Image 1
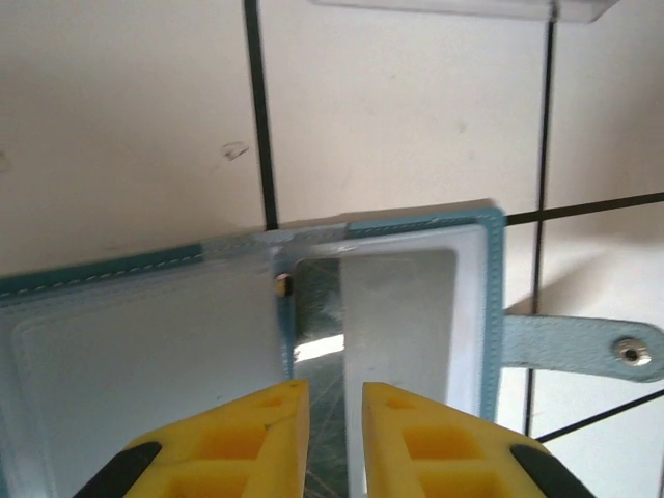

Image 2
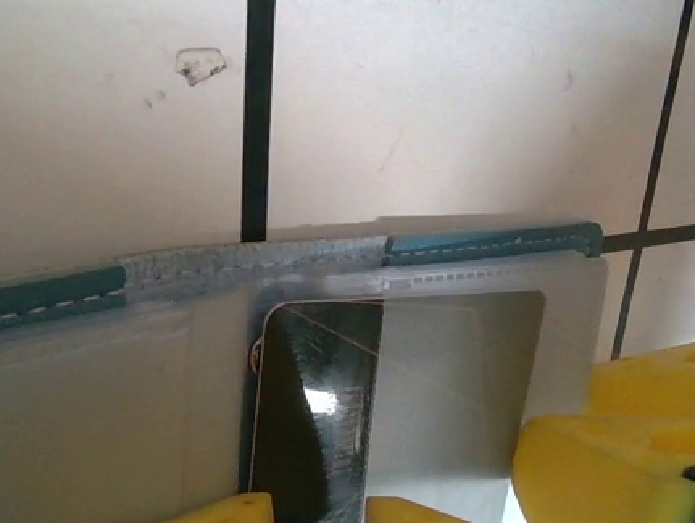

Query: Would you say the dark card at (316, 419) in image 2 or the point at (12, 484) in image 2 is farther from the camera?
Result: The dark card at (316, 419) in image 2.
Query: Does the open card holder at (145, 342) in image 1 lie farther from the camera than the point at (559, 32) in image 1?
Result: No.
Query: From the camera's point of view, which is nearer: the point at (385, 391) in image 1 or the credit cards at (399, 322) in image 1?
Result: The point at (385, 391) in image 1.
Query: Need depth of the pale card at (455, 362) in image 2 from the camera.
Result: 10.5 centimeters.
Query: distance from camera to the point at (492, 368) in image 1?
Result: 15.3 centimeters.
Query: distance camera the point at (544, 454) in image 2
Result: 11.3 centimeters.
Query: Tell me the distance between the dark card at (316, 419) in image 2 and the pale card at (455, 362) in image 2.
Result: 2.7 centimeters.
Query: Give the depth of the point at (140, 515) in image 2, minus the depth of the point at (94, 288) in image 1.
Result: -2.4 centimeters.
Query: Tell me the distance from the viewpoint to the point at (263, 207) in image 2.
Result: 8.7 centimeters.
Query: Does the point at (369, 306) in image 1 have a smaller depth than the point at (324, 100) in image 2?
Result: No.
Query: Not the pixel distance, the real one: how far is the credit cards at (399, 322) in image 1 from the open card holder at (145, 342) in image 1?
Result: 7.6 centimeters.
